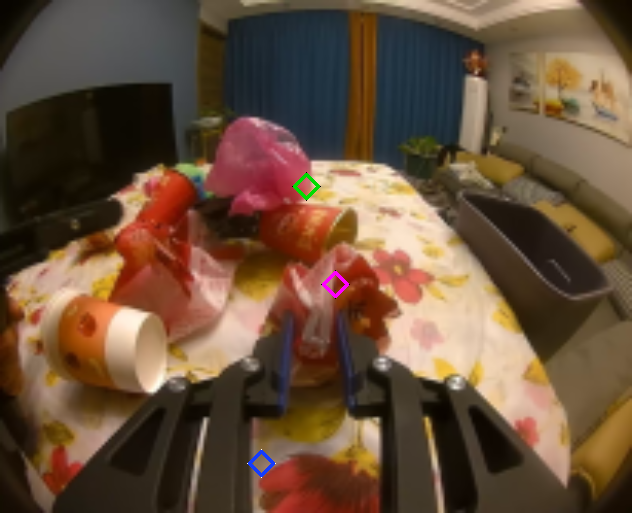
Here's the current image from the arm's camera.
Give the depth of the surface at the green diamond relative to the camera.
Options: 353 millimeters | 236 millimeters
236 millimeters
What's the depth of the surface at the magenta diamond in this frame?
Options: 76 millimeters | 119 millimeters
119 millimeters
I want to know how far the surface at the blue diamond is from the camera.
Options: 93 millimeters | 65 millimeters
93 millimeters
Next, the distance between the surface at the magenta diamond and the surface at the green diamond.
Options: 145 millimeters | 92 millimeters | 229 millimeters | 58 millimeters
145 millimeters
